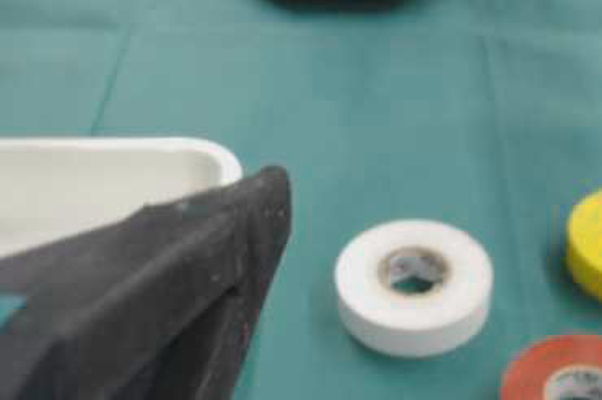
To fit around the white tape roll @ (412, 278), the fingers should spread 73 millimeters.
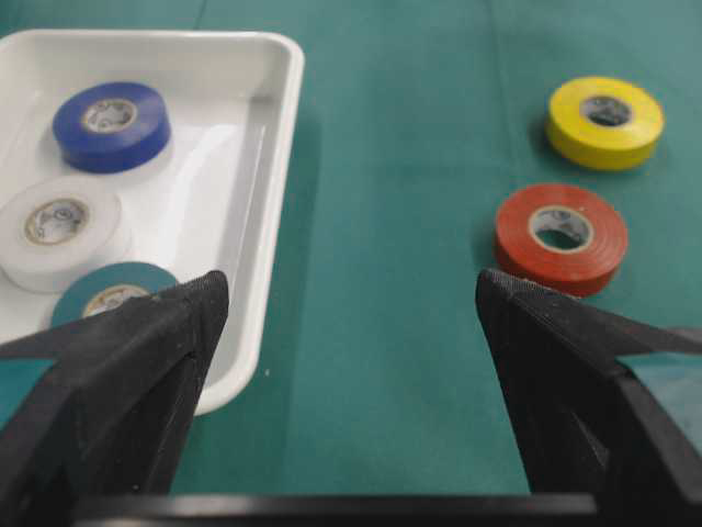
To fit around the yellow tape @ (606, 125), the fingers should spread 73 millimeters.
